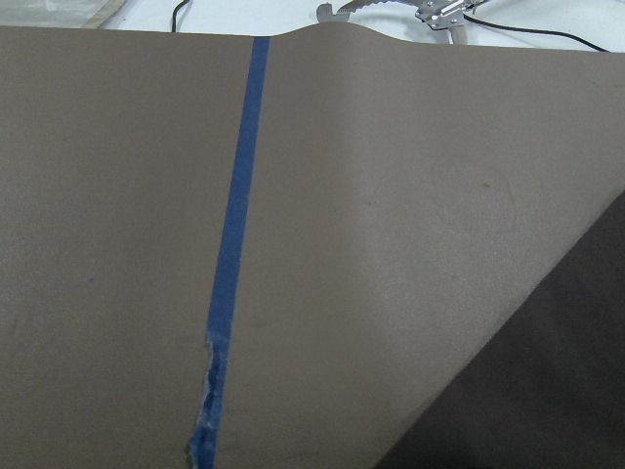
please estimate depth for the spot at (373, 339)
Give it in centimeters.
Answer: ~18.1 centimeters.
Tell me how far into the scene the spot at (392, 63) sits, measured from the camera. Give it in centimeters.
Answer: ~27.8 centimeters.
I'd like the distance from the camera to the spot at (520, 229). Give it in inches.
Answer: ~8.4 inches.
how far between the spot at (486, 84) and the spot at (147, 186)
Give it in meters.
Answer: ~0.202 meters.
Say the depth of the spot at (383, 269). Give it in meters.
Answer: ~0.199 meters.
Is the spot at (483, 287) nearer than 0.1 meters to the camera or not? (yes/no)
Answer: No.
